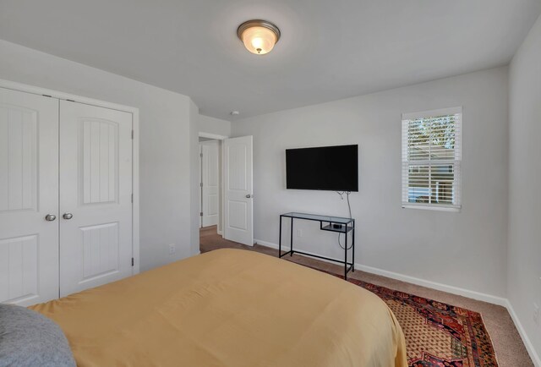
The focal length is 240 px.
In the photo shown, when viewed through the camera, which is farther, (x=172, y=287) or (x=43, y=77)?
(x=43, y=77)

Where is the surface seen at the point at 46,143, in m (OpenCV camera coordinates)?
(-2.07, -0.37, 2.18)

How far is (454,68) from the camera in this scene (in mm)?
2449

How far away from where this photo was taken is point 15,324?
75 cm

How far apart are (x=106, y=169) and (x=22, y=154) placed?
64 cm

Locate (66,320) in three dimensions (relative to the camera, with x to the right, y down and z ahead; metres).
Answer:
(-0.94, 0.63, 1.08)

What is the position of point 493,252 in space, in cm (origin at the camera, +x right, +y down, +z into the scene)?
(234, 72, 247)

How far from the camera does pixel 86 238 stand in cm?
243

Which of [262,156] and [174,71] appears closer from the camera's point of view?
[174,71]

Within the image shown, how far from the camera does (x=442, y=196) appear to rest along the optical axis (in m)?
2.73

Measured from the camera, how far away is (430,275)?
2.79 meters

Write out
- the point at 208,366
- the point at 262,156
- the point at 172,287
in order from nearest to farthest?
the point at 208,366
the point at 172,287
the point at 262,156

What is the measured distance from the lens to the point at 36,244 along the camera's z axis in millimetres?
2135

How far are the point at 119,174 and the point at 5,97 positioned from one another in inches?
41.6

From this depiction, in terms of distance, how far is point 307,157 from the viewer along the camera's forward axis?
3686mm

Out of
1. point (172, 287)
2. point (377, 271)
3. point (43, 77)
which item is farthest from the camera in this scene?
point (377, 271)

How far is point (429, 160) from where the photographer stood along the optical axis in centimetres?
279

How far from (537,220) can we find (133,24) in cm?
329

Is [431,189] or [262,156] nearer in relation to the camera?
[431,189]

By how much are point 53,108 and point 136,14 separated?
4.29 ft

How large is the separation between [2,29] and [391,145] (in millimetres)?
3911

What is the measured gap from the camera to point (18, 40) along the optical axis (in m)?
1.98

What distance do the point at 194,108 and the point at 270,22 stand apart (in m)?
2.21
